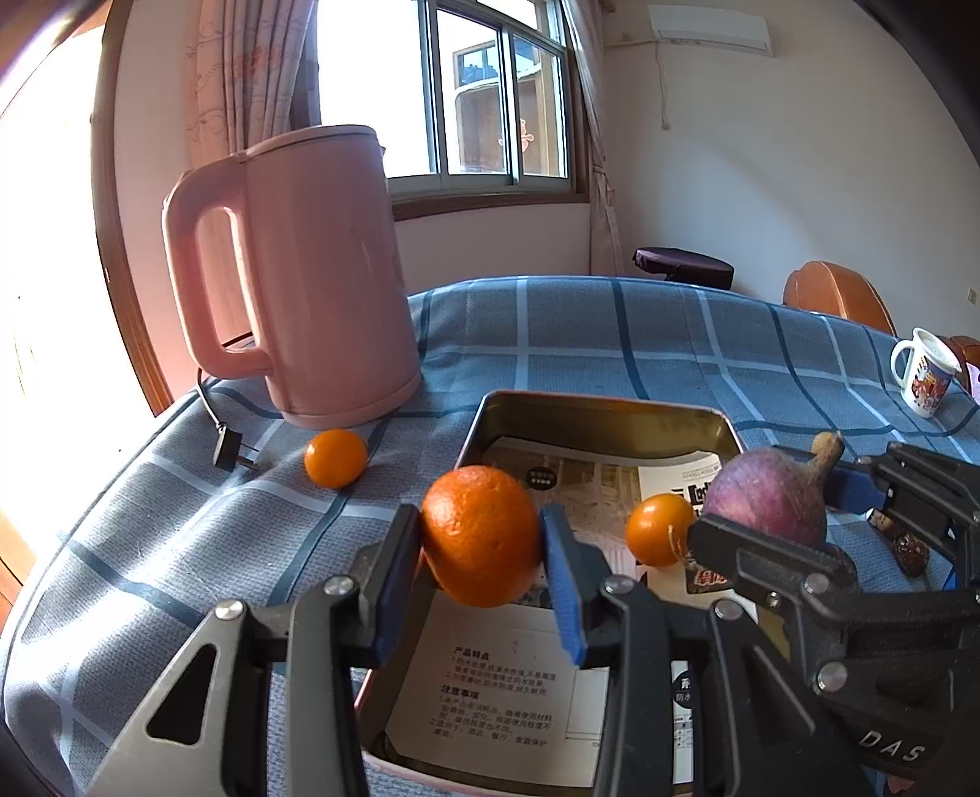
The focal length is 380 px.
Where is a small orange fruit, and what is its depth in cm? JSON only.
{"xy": [481, 530], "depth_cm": 10.2}
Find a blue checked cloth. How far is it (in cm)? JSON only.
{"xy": [178, 535], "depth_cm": 17.6}
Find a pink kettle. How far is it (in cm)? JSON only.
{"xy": [304, 197], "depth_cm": 19.7}
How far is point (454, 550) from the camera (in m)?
0.10
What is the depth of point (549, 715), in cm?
11.0
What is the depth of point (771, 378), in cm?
30.3
